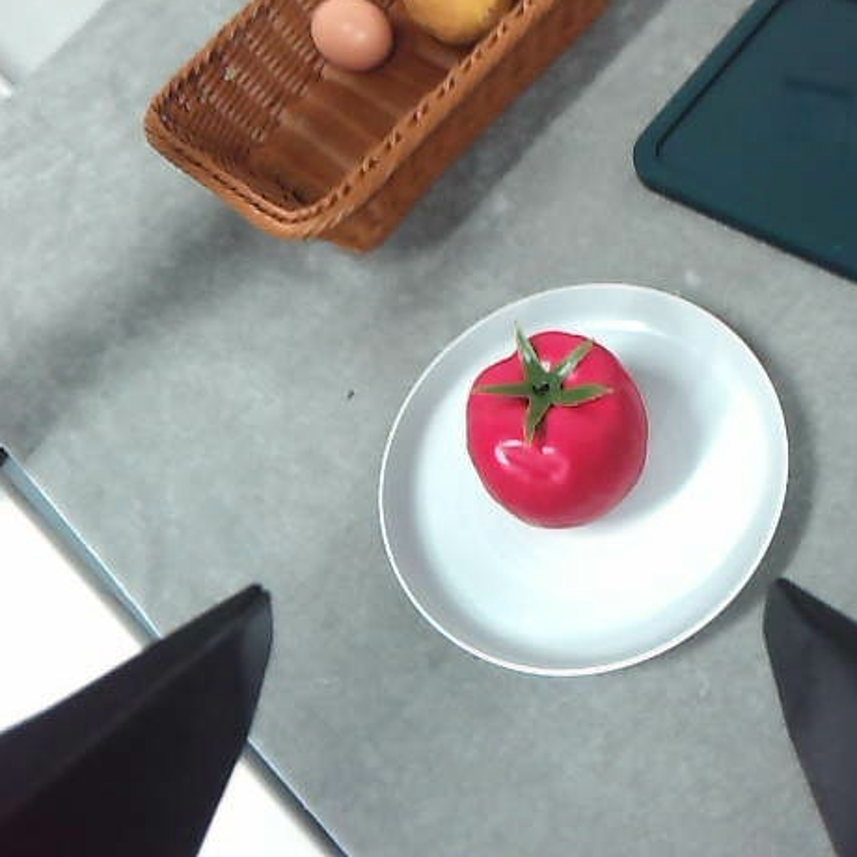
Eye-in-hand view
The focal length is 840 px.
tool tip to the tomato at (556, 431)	211 millimetres
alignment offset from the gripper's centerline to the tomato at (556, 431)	right: 15 millimetres, then down: 57 millimetres
